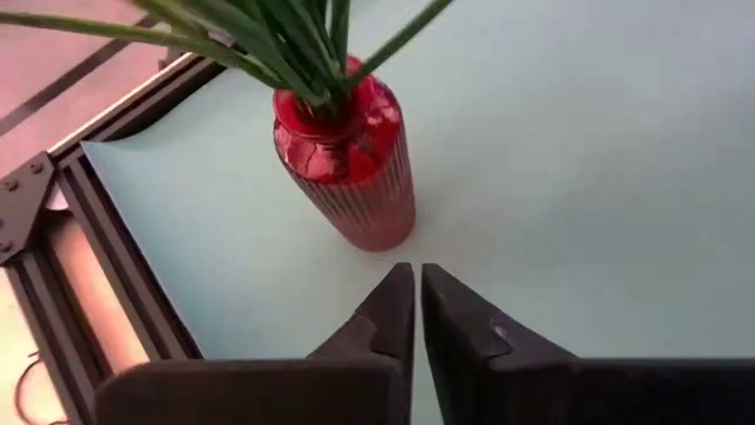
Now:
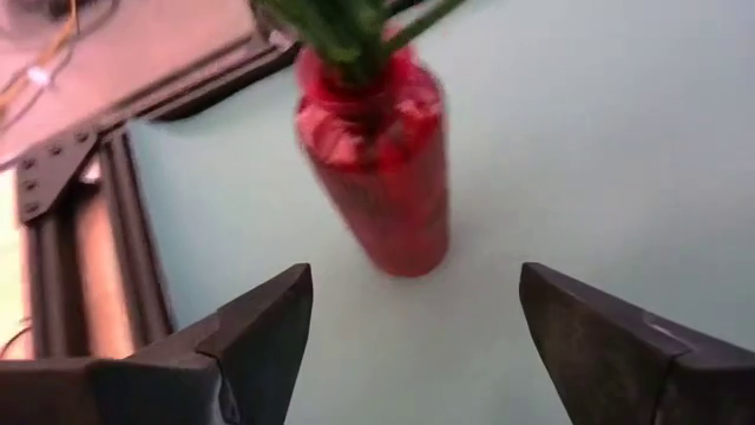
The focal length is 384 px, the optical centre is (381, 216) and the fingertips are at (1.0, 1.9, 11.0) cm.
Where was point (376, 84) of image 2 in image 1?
[344, 112]
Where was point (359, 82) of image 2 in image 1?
[330, 114]
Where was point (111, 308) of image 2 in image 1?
[118, 325]
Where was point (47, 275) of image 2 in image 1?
[44, 310]
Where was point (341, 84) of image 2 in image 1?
[314, 115]
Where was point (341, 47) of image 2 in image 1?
[316, 96]
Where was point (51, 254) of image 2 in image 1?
[41, 288]
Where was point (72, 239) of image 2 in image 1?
[56, 269]
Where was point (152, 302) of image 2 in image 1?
[158, 315]
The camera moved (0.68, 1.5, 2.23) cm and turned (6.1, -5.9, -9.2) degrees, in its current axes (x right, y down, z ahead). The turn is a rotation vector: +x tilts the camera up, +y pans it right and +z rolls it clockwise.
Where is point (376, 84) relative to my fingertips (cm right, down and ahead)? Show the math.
Match in image 1: (344, 112)
Lens distortion: small
Corrected for the turn = (344, 112) rotated by (-6.1, 5.9, 9.2) degrees = (397, 154)
Disparity in y = 154 − 84 = 70 px
Pixels from centre = 154 − 216 = -62 px
Depth = (focal length × move down − pixels from centre × move ahead) ÷ disparity = (384 × 1.5 − (-62) × 2.23) ÷ 70 = (576 − (-138.26)) ÷ 70 = 714.26 ÷ 70 = 10.2 cm
Right of the camera = (x − centre x) × depth ÷ focal length = (376 − 381) × 10.2 ÷ 384 = -0.1 cm
Down from the camera = (y − centre y) × depth ÷ focal length = (84 − 216) × 10.2 ÷ 384 = -3.5 cm
Offset = (right, down, depth) − fingertips = (-0.1, -3.5, 10.2) − (1.0, 1.9, 11.0) = (-1.1, -5.4, -0.8) cm
Between the fingers? no
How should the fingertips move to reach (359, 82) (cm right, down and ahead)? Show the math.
Match in image 1: (330, 114)
Lens distortion: small
Corrected for the turn = (330, 114) rotated by (-6.1, 5.9, 9.2) degrees = (384, 154)
Disparity in y = 154 − 82 = 72 px
Pixels from centre = 154 − 216 = -62 px
Depth = (focal length × move down − pixels from centre × move ahead) ÷ disparity = (384 × 1.5 − (-62) × 2.23) ÷ 72 = (576 − (-138.26)) ÷ 72 = 714.26 ÷ 72 = 9.9 cm
Right of the camera = (x − centre x) × depth ÷ focal length = (359 − 381) × 9.9 ÷ 384 = -0.6 cm
Down from the camera = (y − centre y) × depth ÷ focal length = (82 − 216) × 9.9 ÷ 384 = -3.5 cm
Offset = (right, down, depth) − fingertips = (-0.6, -3.5, 9.9) − (1.0, 1.9, 11.0) = (-1.6, -5.4, -1.1) cm
Between the fingers? no
